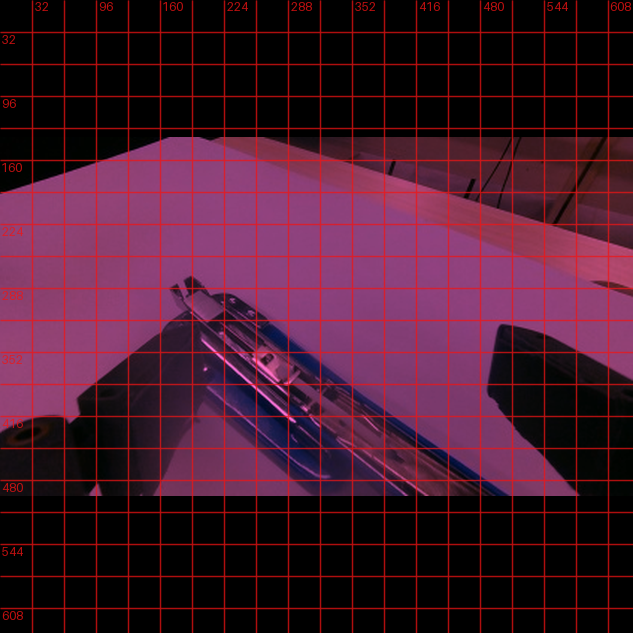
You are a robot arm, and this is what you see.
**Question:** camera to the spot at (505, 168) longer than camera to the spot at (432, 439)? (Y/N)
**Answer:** Y

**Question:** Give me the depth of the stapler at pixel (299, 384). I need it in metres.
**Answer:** 0.144

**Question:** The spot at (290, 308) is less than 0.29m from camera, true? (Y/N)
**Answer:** Y

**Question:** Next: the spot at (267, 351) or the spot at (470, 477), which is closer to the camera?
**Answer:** spot at (470, 477)

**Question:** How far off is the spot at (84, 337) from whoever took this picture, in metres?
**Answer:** 0.210

